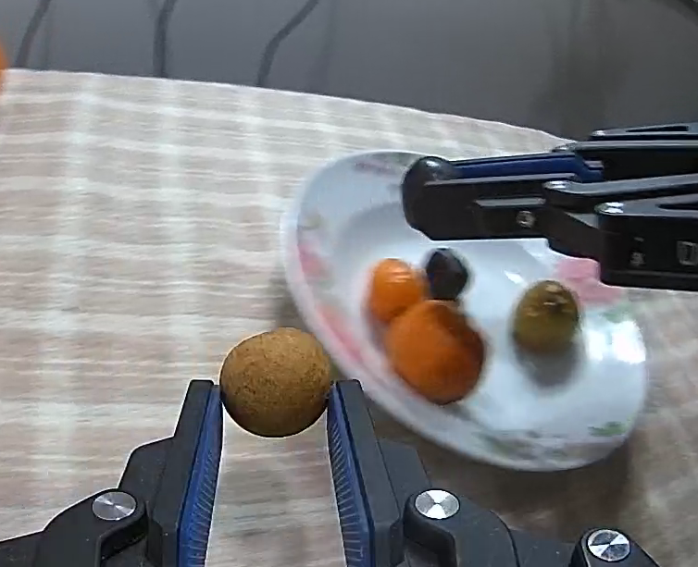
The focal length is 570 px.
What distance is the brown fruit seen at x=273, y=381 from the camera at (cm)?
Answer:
Roughly 11.9 centimeters.
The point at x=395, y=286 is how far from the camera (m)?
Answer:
0.232 meters or so.
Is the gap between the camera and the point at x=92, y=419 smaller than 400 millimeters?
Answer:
Yes.
